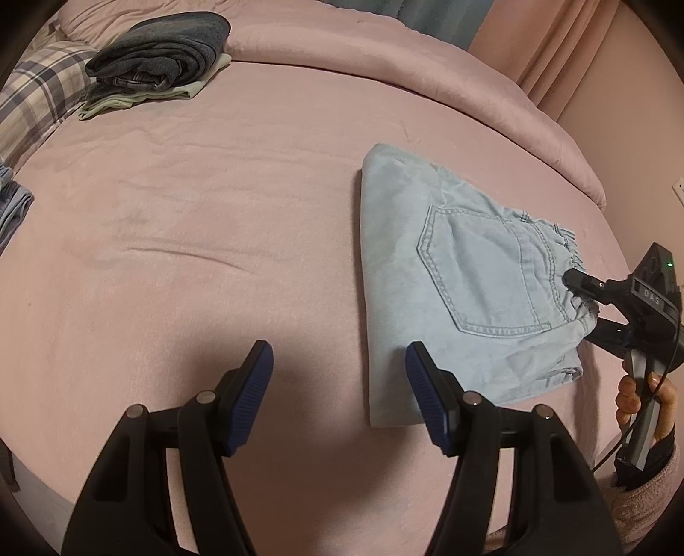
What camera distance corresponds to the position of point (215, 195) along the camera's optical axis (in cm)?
17.8

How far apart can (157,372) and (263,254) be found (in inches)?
3.88

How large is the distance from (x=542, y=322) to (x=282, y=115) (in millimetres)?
337

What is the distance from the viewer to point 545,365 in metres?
0.147

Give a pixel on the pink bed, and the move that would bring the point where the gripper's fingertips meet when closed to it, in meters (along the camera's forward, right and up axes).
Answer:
(257, 180), offset (0.065, -0.069, 0.115)

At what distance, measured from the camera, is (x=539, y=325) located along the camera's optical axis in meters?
0.159

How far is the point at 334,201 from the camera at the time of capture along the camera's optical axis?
0.666 ft

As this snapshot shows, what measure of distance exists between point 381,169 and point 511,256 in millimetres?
123

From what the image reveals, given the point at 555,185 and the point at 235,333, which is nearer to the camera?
the point at 235,333

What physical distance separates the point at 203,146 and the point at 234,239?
0.126 m

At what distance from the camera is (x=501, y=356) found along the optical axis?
0.146 m

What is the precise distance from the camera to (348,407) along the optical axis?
0.425ft

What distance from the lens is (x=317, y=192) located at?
0.204 m

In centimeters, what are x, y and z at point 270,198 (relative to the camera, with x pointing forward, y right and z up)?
(18.9, -5.5, 6.2)

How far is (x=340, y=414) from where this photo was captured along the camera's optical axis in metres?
0.127

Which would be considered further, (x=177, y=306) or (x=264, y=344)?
(x=177, y=306)

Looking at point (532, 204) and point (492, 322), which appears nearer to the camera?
point (492, 322)

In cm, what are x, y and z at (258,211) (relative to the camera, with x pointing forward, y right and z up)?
(18.0, -6.0, 4.9)
